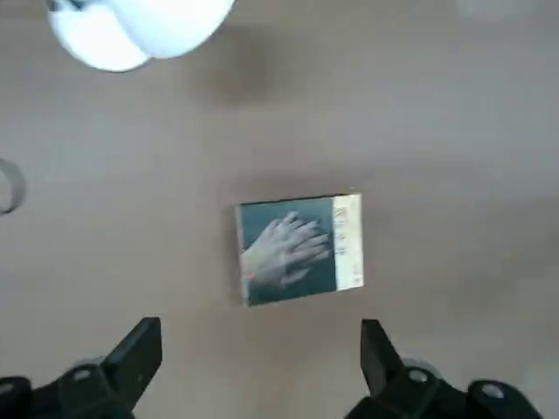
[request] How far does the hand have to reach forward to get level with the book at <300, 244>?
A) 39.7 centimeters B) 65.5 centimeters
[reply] A
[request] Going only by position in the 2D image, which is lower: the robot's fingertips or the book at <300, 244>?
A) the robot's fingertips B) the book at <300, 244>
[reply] A
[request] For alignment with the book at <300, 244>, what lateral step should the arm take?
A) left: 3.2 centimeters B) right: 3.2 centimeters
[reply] B
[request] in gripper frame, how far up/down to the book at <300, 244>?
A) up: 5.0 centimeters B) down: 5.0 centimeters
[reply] B
